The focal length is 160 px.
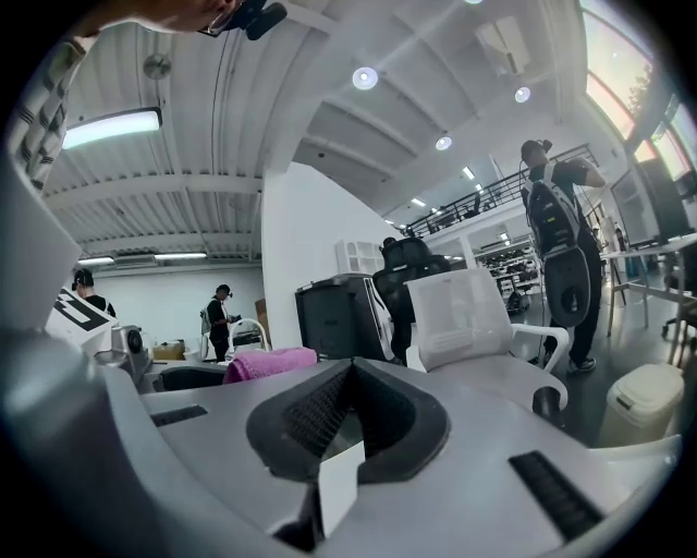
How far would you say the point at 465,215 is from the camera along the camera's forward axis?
4.61 m

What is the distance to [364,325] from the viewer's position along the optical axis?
1234 millimetres

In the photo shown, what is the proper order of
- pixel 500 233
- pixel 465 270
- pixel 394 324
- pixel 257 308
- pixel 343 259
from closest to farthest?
pixel 465 270 → pixel 394 324 → pixel 257 308 → pixel 343 259 → pixel 500 233

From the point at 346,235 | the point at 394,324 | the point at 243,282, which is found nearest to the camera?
the point at 394,324

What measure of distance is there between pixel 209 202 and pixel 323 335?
8.611 ft

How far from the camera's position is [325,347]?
3.956 feet

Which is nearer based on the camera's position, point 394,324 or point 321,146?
point 394,324

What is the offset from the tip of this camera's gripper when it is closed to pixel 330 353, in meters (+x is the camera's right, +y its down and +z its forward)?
(-0.134, 0.518, 1.061)

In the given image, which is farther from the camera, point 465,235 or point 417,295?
point 465,235

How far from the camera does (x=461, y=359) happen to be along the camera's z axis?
2.106ft

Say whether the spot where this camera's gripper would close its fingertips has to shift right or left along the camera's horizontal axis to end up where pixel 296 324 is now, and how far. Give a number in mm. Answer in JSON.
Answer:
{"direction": "left", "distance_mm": 463}

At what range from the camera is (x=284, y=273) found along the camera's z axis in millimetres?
1457

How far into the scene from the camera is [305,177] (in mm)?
2787

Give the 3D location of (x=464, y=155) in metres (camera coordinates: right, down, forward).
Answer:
(3.819, -4.058, 4.044)

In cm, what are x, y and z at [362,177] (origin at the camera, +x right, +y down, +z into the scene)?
(50.3, -393.6, 585.8)

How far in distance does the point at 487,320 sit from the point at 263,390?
896mm

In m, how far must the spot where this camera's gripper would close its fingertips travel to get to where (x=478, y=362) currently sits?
0.82

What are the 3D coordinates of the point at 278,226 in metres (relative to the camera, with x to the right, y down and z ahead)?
(-0.691, -0.501, 1.494)

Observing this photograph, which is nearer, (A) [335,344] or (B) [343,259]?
(A) [335,344]

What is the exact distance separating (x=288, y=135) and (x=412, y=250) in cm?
145.1

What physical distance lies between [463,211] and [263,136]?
605.3 cm

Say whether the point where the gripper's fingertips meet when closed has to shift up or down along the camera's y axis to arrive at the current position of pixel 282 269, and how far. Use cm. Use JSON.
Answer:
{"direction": "up", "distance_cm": 12.5}

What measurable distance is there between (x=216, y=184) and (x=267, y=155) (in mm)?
763

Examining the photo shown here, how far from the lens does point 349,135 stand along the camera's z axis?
4190mm

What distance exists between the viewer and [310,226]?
260.4 cm

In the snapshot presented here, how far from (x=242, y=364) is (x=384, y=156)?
273.08 inches

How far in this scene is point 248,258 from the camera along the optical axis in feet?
12.59
